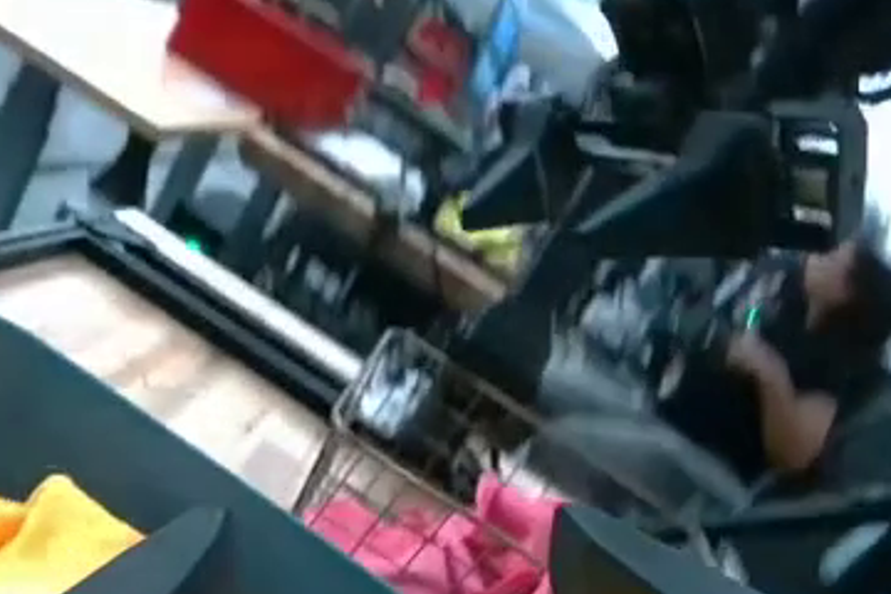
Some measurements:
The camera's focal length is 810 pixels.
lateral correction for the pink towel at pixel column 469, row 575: right
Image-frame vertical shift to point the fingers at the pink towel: down
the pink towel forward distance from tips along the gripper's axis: 35 cm
